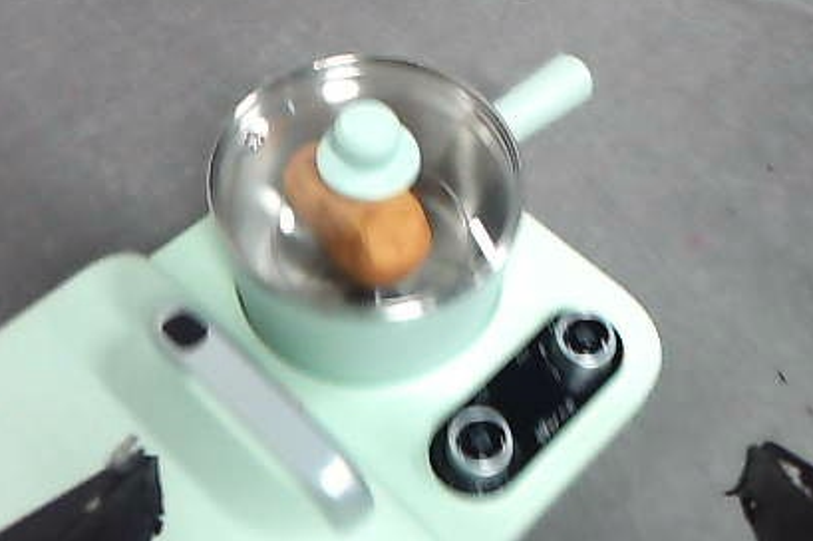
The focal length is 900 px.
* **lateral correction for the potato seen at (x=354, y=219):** Left.
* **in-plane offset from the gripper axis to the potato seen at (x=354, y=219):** Left by 5.0 cm, down by 6.5 cm.
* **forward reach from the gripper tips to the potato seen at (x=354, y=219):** 31.6 cm.
